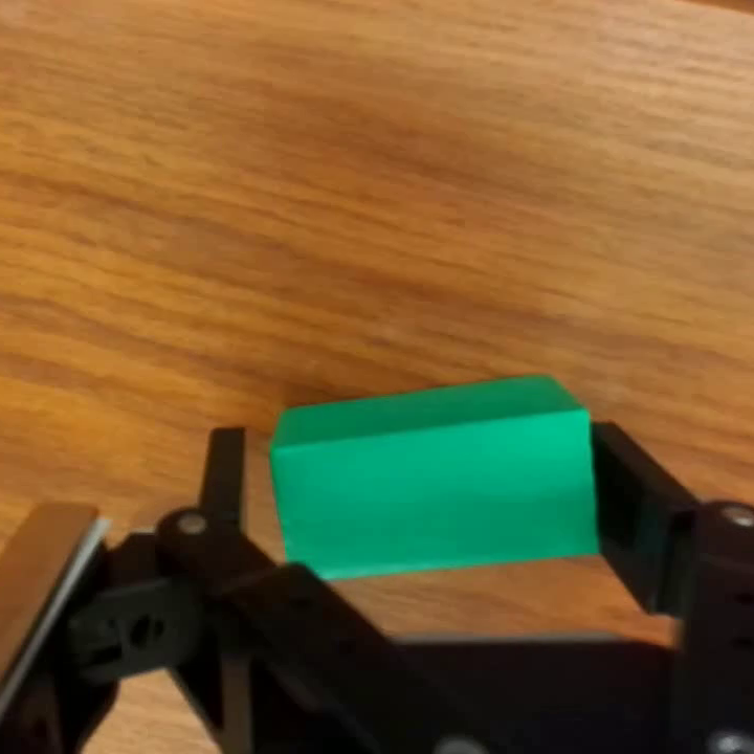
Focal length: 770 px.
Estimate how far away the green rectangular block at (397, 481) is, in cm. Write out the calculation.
Actual size ≈ 6.1 cm
Edge pixels: (273, 494), (593, 462)
Size in the image = √((593 - 273)² + (494 - 462)²) = 322 px
Distance from the camera = focal length × actual size / size in the image = 770 × 6.1 / 322 = 14.6 cm
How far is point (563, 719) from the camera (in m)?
0.083
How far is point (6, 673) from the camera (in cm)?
8.6
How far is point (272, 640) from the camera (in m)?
0.087
